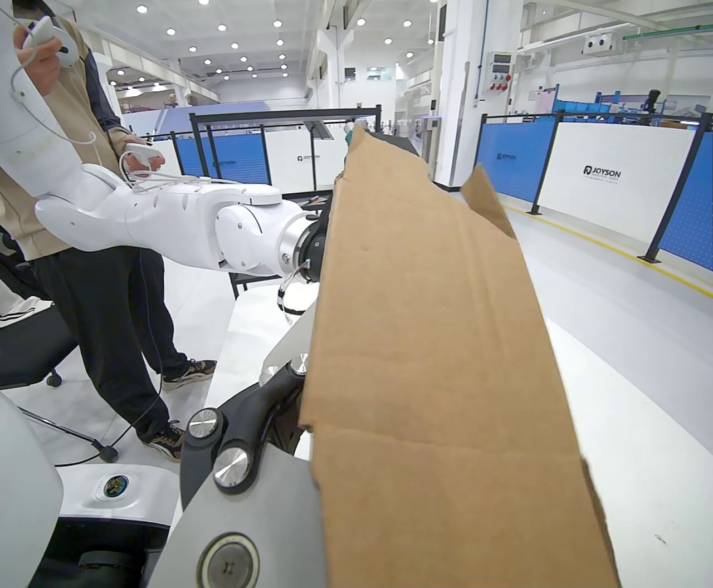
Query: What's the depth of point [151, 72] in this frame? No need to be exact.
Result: 4.6 m
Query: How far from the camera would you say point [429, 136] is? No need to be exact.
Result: 3.9 m
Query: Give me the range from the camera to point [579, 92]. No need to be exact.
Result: 3.0 m
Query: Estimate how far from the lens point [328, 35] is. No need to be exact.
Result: 4.4 m
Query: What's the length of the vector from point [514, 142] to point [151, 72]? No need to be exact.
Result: 6.0 m
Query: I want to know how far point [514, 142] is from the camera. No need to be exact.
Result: 2.9 m
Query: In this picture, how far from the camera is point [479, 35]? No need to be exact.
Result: 2.7 m
